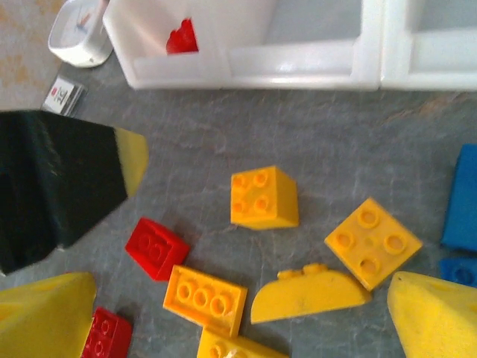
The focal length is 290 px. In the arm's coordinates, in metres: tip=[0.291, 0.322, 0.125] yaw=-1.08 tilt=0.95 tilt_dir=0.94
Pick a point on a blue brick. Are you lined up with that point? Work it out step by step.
Blue brick: pixel (463, 197)
Going straight down, the gripper lands at: (316, 286)
Error right in the picture ≈ 0.073 m
Error up in the picture ≈ 0.038 m
Picture right, in the arm's axes = (cos(yaw), sin(yaw)) = (cos(-1.08), sin(-1.08)) = (0.471, -0.882)
Picture up, in the arm's axes = (-sin(yaw), cos(yaw)) = (0.882, 0.471)
Move = error right · picture right + error up · picture up = 0.073 · (0.471, -0.882) + 0.038 · (0.882, 0.471) = (0.068, -0.046) m
Target = tip + move = (0.291, 0.322) + (0.068, -0.046) = (0.359, 0.276) m
Distance to move = √(0.068² + (-0.046)²) = 0.082 m
Lined up (within 0.02 m)? 0.082 ≥ 0.02, so no
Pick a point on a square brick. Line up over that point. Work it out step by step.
Square brick: pixel (262, 197)
Going straight down, the gripper lands at: (316, 286)
Error right in the picture ≈ -0.024 m
Error up in the picture ≈ 0.050 m
Picture right, in the arm's axes = (cos(yaw), sin(yaw)) = (cos(-1.08), sin(-1.08)) = (0.471, -0.882)
Picture up, in the arm's axes = (-sin(yaw), cos(yaw)) = (0.882, 0.471)
Move = error right · picture right + error up · picture up = -0.024 · (0.471, -0.882) + 0.050 · (0.882, 0.471) = (0.033, 0.045) m
Target = tip + move = (0.291, 0.322) + (0.033, 0.045) = (0.324, 0.367) m
Distance to move = √(0.033² + 0.045²) = 0.056 m
Lined up already (within 0.02 m)? 0.056 ≥ 0.02, so no
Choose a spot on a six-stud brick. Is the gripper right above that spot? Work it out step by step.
Six-stud brick: pixel (205, 298)
Going straight down, the gripper lands at: (316, 286)
Error right in the picture ≈ -0.091 m
Error up in the picture ≈ -0.007 m
Picture right, in the arm's axes = (cos(yaw), sin(yaw)) = (cos(-1.08), sin(-1.08)) = (0.471, -0.882)
Picture up, in the arm's axes = (-sin(yaw), cos(yaw)) = (0.882, 0.471)
Move = error right · picture right + error up · picture up = -0.091 · (0.471, -0.882) + (-0.007) · (0.882, 0.471) = (-0.049, 0.077) m
Target = tip + move = (0.291, 0.322) + (-0.049, 0.077) = (0.242, 0.399) m
Distance to move = √((-0.049)² + 0.077²) = 0.091 m
Lined up (within 0.02 m)? 0.091 ≥ 0.02, so no
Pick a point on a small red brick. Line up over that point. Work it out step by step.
Small red brick: pixel (156, 247)
Going straight down, the gripper lands at: (316, 286)
Error right in the picture ≈ -0.131 m
Error up in the picture ≈ 0.030 m
Picture right, in the arm's axes = (cos(yaw), sin(yaw)) = (cos(-1.08), sin(-1.08)) = (0.471, -0.882)
Picture up, in the arm's axes = (-sin(yaw), cos(yaw)) = (0.882, 0.471)
Move = error right · picture right + error up · picture up = -0.131 · (0.471, -0.882) + 0.030 · (0.882, 0.471) = (-0.035, 0.130) m
Target = tip + move = (0.291, 0.322) + (-0.035, 0.130) = (0.256, 0.452) m
Distance to move = √((-0.035)² + 0.130²) = 0.135 m
Lined up already (within 0.02 m)? 0.135 ≥ 0.02, so no
